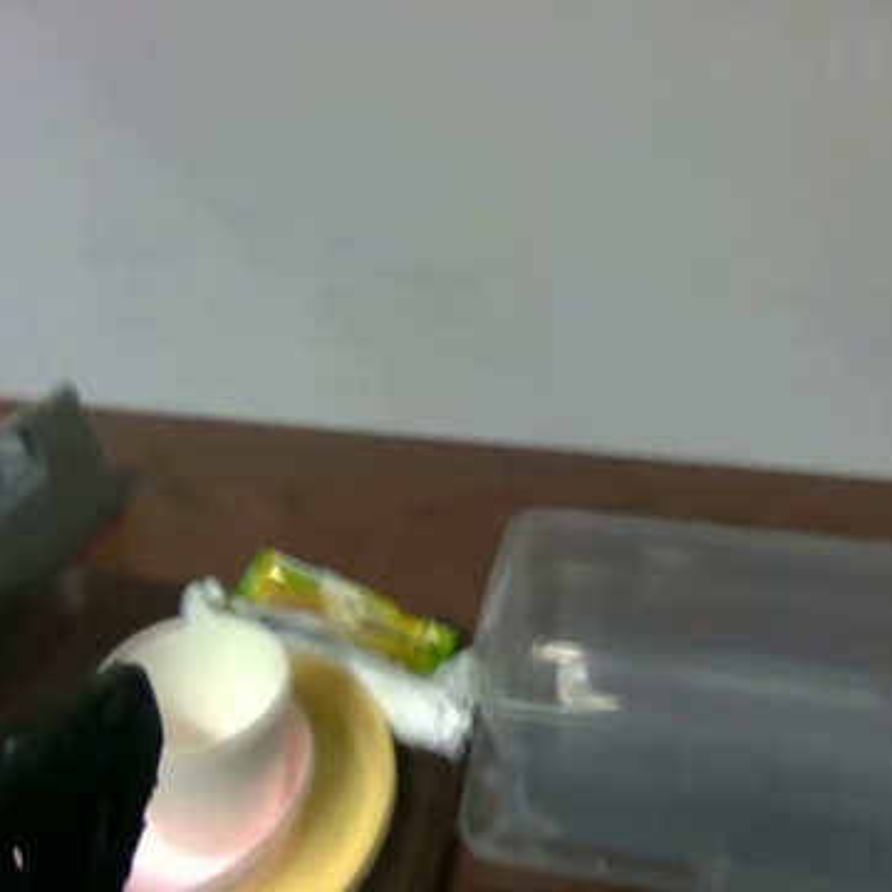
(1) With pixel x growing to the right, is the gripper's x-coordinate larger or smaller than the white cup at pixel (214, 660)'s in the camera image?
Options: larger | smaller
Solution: larger
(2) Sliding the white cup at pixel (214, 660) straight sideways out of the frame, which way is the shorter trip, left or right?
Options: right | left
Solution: left
